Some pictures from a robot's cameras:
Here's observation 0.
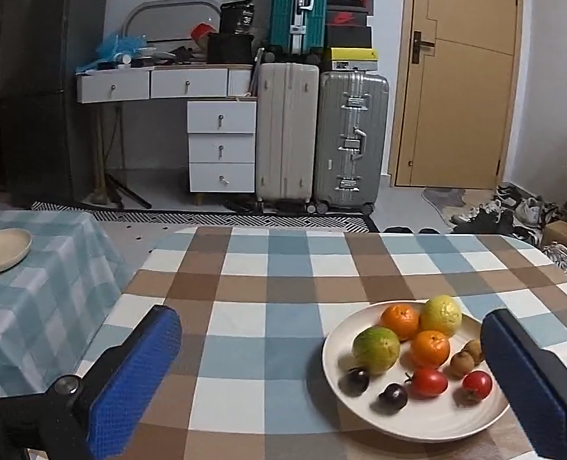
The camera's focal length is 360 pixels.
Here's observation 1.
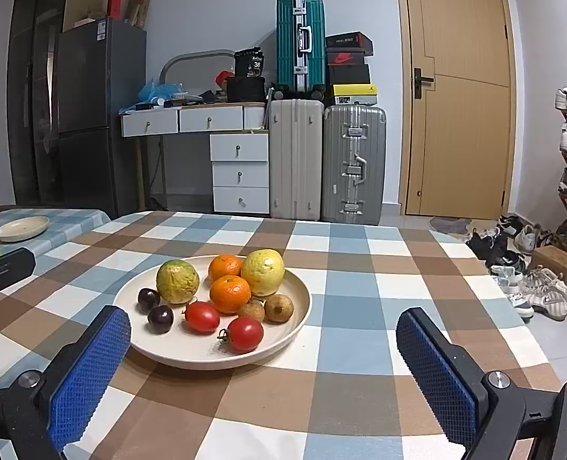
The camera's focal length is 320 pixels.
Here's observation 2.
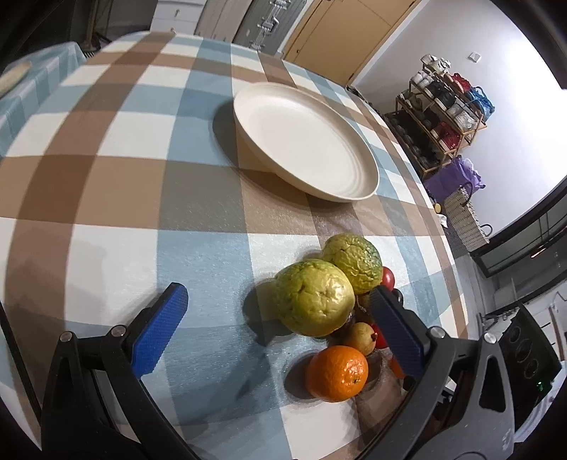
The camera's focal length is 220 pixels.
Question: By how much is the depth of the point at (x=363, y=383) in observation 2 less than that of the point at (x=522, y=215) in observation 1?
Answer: 1.87 m.

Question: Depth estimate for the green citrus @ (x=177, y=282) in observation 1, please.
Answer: 0.31 m.

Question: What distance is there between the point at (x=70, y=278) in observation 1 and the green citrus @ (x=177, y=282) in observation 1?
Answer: 0.20 m.

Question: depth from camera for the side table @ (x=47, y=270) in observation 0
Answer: 0.63 m.

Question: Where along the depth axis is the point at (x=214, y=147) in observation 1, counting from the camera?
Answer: 1.81 m.

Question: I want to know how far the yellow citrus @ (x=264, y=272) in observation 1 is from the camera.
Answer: 0.33 m.

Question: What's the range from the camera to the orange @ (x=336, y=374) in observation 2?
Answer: 0.10 m.

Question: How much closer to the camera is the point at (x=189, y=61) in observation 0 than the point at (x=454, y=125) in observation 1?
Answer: 0.29 m.

